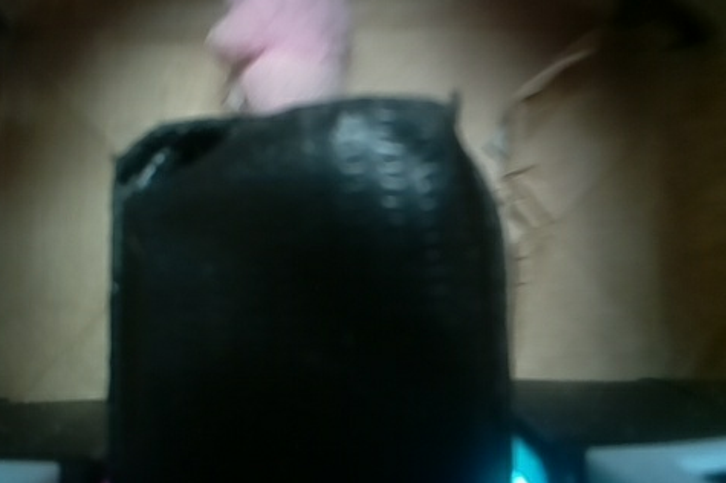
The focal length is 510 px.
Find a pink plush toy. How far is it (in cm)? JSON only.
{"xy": [280, 37], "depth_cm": 15.5}
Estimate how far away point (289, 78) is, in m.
0.16
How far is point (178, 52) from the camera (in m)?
0.19
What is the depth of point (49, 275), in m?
0.18
